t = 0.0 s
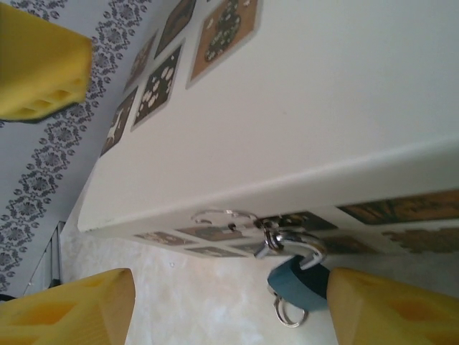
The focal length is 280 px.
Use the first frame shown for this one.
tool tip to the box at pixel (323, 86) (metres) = 0.067
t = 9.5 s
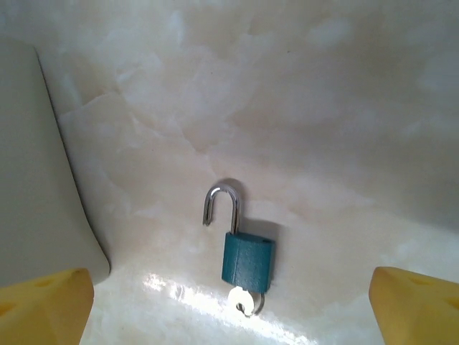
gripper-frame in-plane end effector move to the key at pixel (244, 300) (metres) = right: 0.007; down: 0.046
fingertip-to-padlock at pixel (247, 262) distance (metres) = 0.042
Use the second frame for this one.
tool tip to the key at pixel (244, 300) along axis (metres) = 0.032
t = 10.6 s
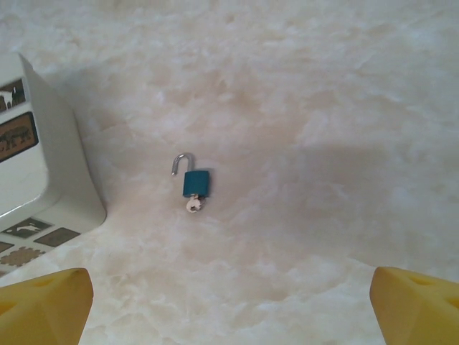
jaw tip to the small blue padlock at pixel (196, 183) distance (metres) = 0.181
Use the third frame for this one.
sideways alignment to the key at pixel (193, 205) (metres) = left: 0.034
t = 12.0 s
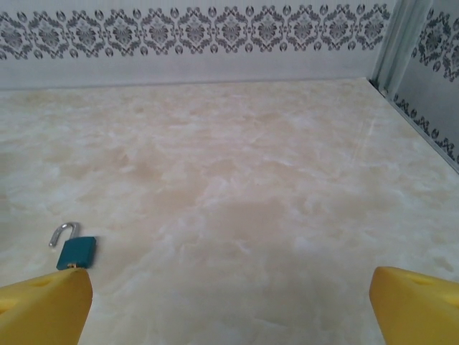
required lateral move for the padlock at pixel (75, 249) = left
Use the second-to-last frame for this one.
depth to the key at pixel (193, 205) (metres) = 0.264
